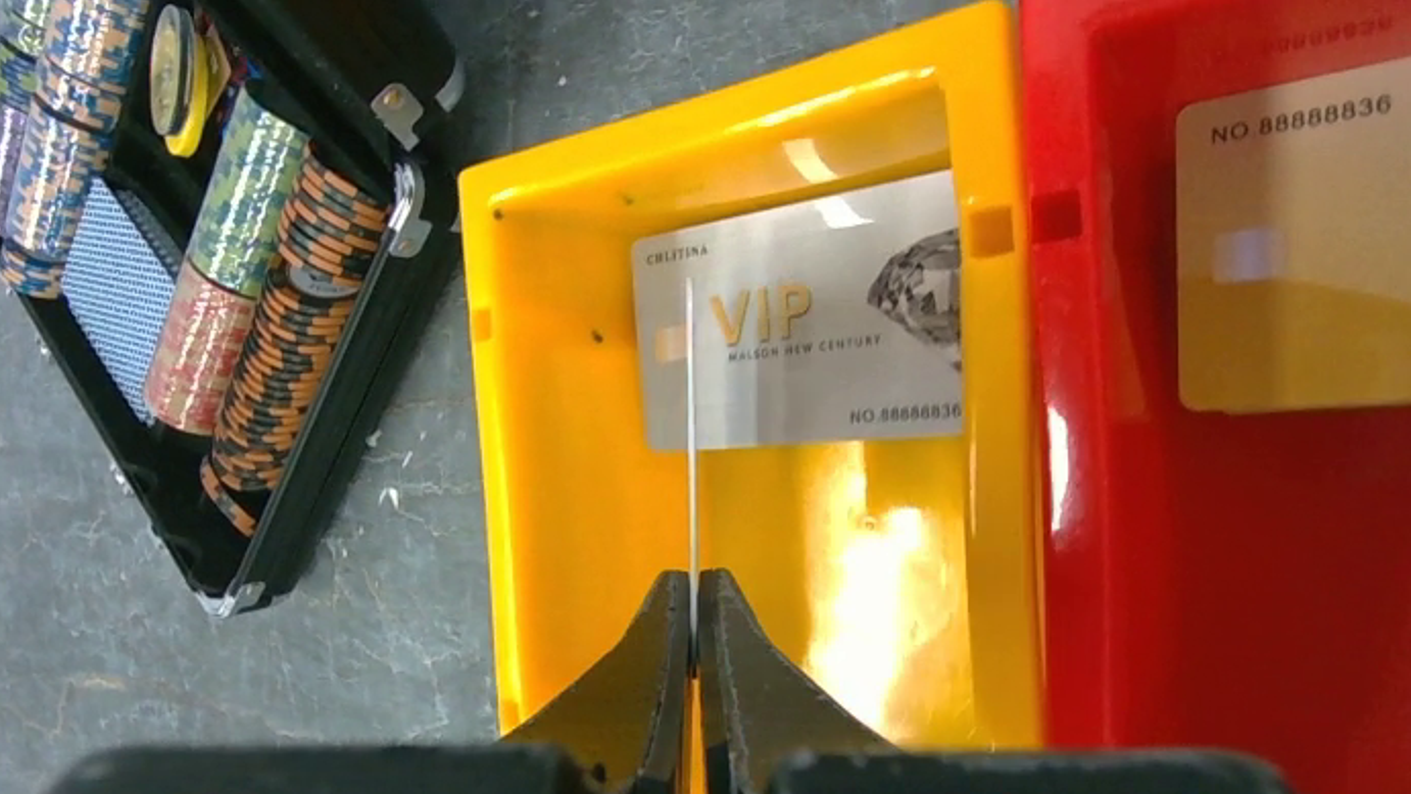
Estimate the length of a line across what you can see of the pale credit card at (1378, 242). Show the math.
True size ≈ 5.4 cm
Edges: (1369, 68), (1387, 402)
Size in pixels = √((1387 − 1369)² + (402 − 68)²) = 334 px
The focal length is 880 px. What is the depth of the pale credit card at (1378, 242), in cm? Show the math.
Distance from the camera = focal length × true size / size in pixels = 880 × 5.4 / 334 = 14.2 cm
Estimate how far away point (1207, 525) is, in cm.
18.6
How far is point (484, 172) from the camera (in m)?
0.191
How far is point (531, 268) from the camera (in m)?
0.200
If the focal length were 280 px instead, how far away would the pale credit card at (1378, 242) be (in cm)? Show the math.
Distance from the camera = focal length × true size / size in pixels = 280 × 5.4 / 334 = 4.5 cm
